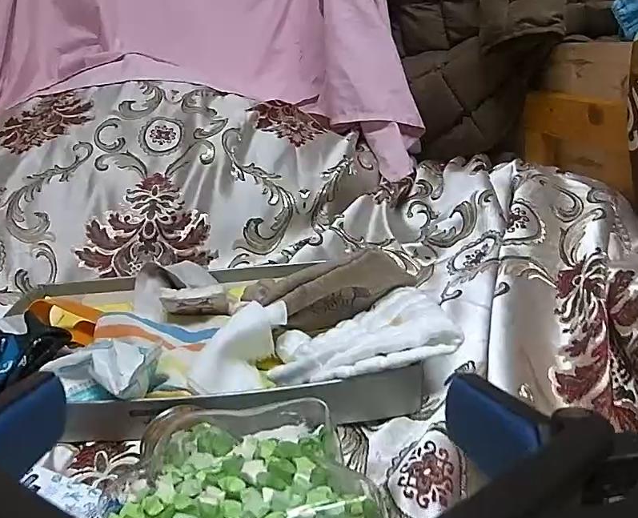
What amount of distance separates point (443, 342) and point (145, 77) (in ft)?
2.300

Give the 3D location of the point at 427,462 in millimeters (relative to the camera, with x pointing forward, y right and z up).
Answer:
(319, 63, -114)

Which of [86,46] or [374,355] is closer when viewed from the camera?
[374,355]

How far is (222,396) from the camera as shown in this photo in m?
0.365

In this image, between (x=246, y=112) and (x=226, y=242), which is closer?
(x=226, y=242)

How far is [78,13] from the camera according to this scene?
105.4 cm

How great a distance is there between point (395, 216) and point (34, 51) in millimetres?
832

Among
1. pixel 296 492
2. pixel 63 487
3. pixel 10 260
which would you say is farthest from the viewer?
pixel 10 260

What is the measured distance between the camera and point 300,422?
330mm

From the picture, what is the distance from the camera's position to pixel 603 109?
1.998 ft

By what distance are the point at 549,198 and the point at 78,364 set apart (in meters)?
0.438

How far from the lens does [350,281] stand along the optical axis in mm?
440

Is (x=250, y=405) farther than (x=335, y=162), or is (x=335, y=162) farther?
(x=335, y=162)

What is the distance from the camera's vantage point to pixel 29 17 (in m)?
1.046

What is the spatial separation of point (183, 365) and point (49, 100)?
2.076 feet

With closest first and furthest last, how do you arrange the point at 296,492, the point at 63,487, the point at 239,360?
1. the point at 296,492
2. the point at 63,487
3. the point at 239,360

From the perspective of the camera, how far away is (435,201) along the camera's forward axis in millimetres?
770

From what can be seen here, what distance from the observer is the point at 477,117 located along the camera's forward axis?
81.9 cm

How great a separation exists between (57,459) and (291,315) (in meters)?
0.209

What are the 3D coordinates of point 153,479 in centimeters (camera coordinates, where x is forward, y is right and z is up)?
(29.1, -8.5, -11.7)

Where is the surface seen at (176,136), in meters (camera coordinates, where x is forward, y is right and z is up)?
(0.771, -0.190, 0.164)

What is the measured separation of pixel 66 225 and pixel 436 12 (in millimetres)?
626

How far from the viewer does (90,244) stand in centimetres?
66.8
